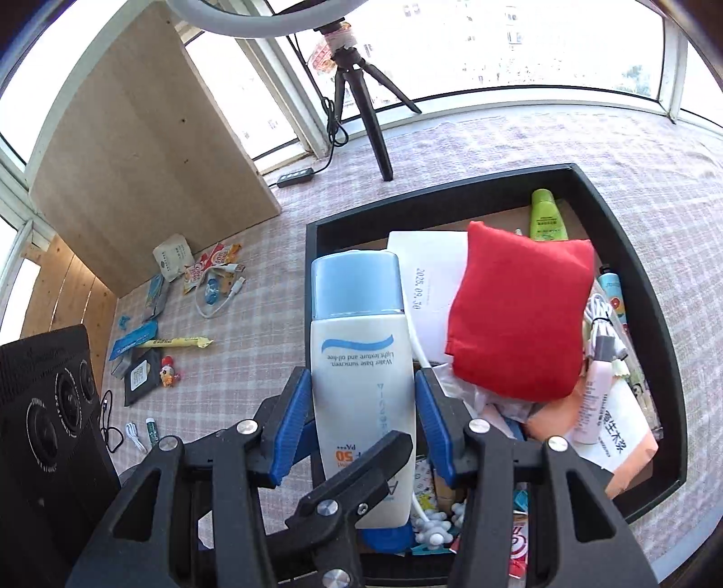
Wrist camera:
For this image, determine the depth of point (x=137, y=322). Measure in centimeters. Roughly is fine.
Somewhere near 45cm.
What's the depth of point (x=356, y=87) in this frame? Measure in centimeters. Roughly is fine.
27cm, roughly.
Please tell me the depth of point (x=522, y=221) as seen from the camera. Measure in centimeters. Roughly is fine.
26cm, roughly.
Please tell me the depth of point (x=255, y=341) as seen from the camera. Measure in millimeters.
That's 314mm.
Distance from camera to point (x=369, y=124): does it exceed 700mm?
No.
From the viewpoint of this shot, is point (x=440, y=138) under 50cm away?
Yes.
